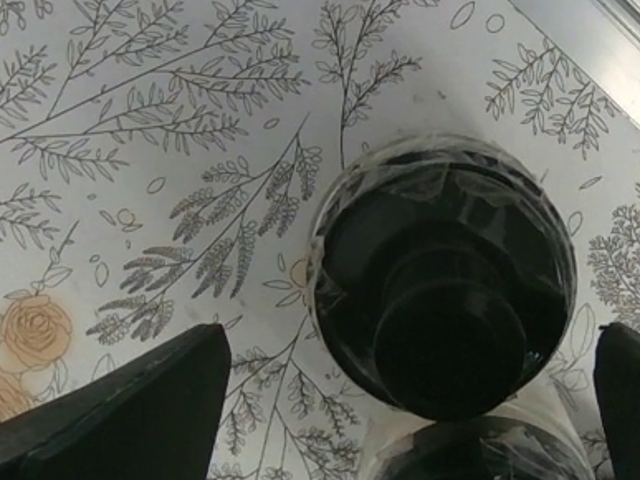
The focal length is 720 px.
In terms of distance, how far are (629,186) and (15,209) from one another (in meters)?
0.220

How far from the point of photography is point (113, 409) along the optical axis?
100 mm

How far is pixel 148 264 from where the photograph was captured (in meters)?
0.270

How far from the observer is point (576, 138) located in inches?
9.47

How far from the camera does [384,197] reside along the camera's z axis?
0.456 feet

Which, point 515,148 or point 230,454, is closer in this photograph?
point 515,148

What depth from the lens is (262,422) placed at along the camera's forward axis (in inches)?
10.78

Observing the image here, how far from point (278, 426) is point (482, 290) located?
176 mm

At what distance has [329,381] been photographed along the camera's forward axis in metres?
0.267

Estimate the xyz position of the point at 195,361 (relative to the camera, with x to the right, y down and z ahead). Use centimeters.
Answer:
(-2.2, 2.2, 13.2)

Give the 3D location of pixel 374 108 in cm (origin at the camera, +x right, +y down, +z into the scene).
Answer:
(2.0, -4.6, 24.9)

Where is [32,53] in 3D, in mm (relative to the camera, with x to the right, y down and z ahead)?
(-99, -65, 264)

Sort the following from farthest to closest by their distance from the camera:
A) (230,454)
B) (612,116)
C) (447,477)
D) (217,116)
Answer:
(230,454)
(217,116)
(612,116)
(447,477)

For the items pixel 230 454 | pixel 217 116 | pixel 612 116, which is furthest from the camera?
pixel 230 454

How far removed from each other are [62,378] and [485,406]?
20.9 centimetres

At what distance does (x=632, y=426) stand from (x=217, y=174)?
17.8 cm

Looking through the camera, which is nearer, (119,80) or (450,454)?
(450,454)

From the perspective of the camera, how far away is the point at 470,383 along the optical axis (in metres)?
0.114

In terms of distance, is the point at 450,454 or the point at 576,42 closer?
the point at 450,454

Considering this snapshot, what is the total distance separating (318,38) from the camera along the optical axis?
0.815 feet

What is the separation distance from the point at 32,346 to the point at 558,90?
0.702 feet

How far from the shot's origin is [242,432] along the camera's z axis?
27.6cm

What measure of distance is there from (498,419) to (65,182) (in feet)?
0.590
